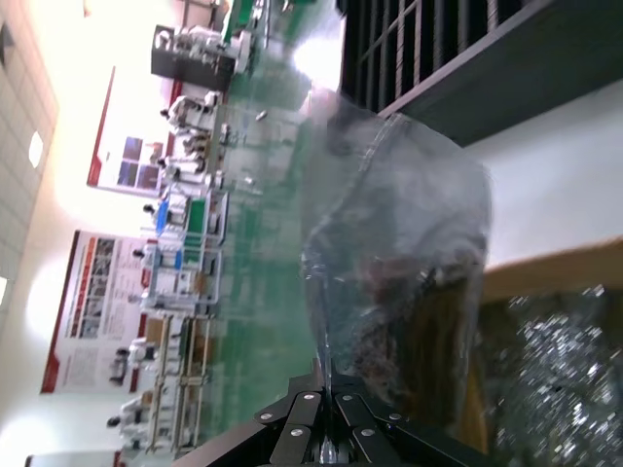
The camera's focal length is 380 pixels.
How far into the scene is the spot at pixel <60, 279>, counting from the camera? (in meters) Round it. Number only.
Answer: 6.7
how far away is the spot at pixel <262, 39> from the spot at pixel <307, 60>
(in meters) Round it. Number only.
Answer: 2.8
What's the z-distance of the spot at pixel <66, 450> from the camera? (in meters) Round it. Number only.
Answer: 6.3
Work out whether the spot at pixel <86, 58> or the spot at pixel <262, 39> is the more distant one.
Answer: spot at pixel <86, 58>
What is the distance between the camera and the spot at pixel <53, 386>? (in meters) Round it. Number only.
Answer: 6.4
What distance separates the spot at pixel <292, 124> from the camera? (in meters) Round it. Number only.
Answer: 4.1
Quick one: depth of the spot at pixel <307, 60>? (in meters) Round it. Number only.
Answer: 4.0
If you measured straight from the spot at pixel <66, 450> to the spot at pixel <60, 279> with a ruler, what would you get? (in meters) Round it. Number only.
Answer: 2.9
